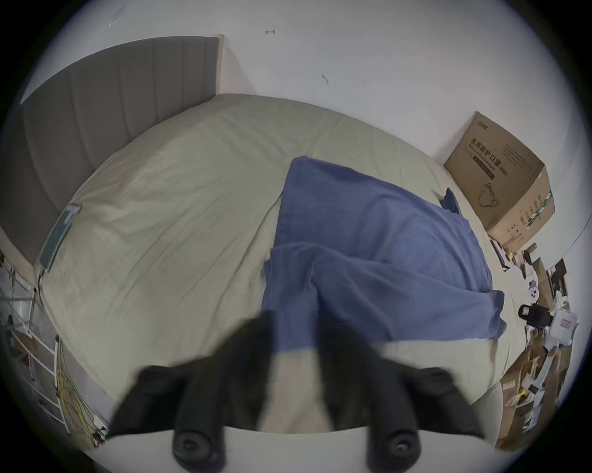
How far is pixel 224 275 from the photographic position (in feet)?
0.617

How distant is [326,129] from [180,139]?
0.461 meters

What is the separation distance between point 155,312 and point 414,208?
503 millimetres

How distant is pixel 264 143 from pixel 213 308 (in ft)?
1.231

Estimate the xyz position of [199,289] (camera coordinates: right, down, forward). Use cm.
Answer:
(-10.8, 5.9, 17.1)

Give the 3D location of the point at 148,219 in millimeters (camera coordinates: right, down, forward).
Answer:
(-225, -28, 204)

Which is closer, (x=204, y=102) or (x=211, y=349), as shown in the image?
(x=211, y=349)

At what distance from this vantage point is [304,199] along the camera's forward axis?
0.942 feet

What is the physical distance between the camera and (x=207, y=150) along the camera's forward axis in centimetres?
32.8

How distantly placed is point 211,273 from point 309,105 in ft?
2.981

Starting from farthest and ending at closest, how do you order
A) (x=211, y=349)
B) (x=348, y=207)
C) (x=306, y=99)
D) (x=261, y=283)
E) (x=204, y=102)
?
(x=306, y=99)
(x=204, y=102)
(x=348, y=207)
(x=261, y=283)
(x=211, y=349)

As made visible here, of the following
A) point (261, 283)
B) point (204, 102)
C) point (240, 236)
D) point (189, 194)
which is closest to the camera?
point (261, 283)

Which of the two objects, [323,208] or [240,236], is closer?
[240,236]

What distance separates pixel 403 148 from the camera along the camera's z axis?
0.681 m

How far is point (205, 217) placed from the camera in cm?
22.9

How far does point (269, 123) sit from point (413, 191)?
1.583 ft

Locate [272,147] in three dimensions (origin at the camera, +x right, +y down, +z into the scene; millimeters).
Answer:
(-55, -211, 375)

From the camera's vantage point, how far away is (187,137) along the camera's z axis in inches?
13.94

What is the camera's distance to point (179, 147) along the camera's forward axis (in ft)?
1.065

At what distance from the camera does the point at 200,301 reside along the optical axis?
6.43 inches

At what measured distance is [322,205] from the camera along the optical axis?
28.8 cm

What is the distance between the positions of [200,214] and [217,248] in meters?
0.068

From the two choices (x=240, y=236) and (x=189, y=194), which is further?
(x=189, y=194)
